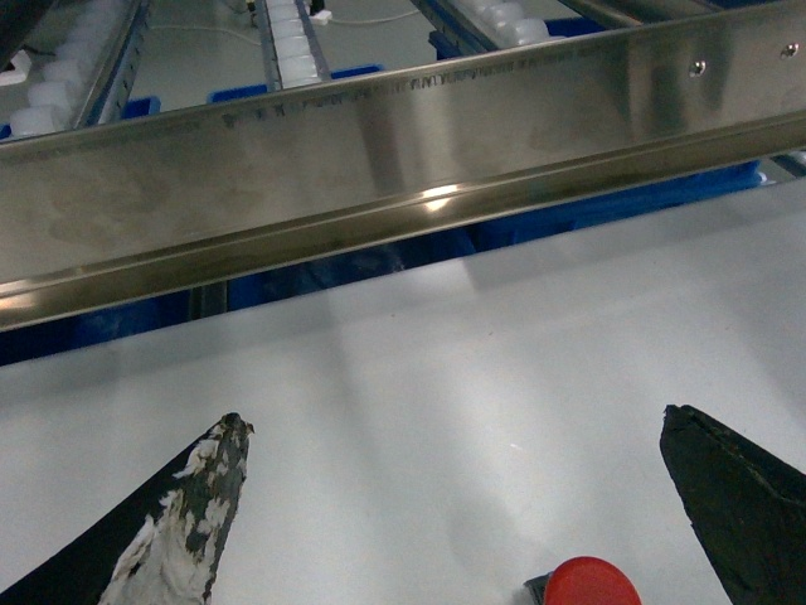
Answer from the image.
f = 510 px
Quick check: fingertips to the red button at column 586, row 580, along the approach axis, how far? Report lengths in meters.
about 0.042m
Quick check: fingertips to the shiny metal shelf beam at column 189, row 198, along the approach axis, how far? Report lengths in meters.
about 0.155m
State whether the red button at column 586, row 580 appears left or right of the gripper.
right
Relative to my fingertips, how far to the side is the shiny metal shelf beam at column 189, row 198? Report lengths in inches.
4.4in to the left
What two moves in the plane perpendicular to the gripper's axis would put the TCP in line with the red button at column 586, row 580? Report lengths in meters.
0.058m to the right and 0.119m down
